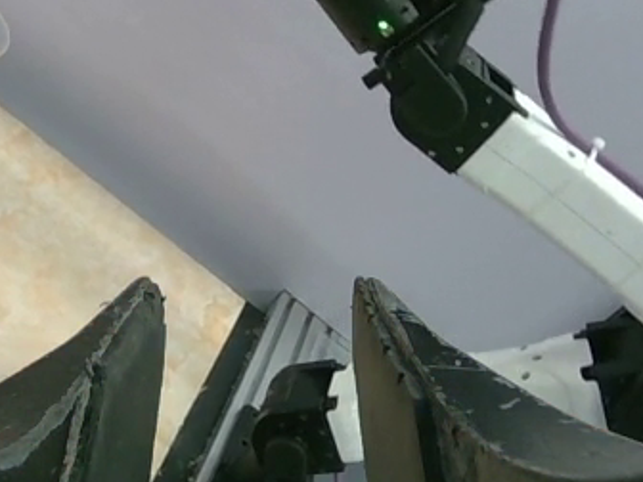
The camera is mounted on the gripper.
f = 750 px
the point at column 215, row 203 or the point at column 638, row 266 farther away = point at column 215, row 203
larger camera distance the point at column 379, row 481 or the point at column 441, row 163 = point at column 441, row 163
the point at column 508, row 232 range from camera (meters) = 0.85
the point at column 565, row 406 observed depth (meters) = 0.51
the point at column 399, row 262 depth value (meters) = 0.89
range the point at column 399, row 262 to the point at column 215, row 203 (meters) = 0.23
